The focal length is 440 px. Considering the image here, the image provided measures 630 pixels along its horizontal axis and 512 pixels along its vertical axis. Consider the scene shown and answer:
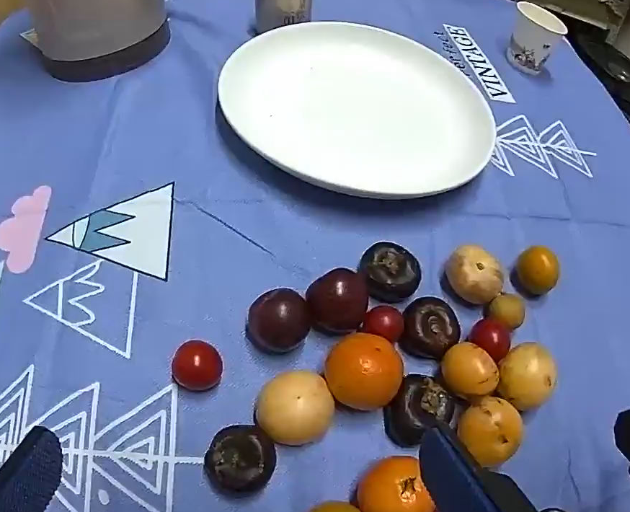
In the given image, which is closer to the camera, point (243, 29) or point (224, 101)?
point (224, 101)

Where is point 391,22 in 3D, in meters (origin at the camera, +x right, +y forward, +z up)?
(0.111, 0.531, 0.311)

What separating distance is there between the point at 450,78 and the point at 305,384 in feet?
1.163

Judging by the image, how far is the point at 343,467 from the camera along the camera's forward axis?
24.7 centimetres

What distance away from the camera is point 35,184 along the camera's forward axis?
0.335 meters

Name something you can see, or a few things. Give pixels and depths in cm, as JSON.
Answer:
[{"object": "white plate", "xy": [355, 108], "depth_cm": 41.1}, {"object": "orange", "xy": [396, 495], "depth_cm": 20.9}, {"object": "blue patterned tablecloth", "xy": [133, 159], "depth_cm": 35.8}]

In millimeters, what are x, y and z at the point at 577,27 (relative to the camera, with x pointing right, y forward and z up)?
(1032, 1313, 881)

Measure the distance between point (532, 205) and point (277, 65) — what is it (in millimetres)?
284

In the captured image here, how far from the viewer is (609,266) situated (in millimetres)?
361

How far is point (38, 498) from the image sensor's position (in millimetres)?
78

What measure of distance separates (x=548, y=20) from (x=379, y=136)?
34.5cm

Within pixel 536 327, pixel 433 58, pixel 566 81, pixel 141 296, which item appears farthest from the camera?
pixel 566 81

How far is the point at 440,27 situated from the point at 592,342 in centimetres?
45.1

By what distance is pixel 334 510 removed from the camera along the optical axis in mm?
208

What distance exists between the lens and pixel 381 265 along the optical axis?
11.93 inches

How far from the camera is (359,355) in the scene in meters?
0.247

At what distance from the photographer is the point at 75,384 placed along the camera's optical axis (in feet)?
0.823

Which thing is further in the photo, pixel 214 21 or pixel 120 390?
pixel 214 21
